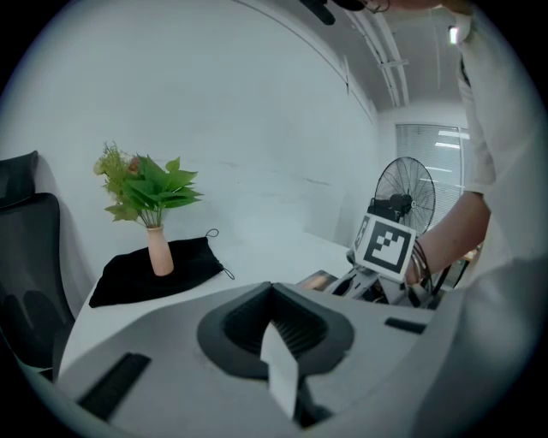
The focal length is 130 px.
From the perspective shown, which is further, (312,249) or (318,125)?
(318,125)

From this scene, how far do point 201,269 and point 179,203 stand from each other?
0.17 metres

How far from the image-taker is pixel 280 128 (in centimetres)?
52.6

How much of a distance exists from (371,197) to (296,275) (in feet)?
6.45

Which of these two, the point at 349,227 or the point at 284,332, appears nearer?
the point at 284,332

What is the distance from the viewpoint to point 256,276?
328mm

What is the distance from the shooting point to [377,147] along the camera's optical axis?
1541 mm

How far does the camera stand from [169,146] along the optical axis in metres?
0.30

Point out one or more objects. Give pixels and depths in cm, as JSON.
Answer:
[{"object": "pink vase", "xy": [158, 250], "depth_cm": 24.7}]

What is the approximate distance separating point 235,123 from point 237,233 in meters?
0.43

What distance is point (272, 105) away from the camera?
47.2 centimetres

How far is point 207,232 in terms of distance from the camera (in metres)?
0.45

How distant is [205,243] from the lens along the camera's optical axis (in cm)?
42.0

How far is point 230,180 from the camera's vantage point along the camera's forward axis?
1.502ft

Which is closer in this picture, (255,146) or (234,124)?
(234,124)

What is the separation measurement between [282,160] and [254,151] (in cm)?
15.1

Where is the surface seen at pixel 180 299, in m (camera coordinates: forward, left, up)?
(0.208, 0.196, -0.169)

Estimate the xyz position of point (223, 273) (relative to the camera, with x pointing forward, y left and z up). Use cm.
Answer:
(32.4, 13.6, -14.8)
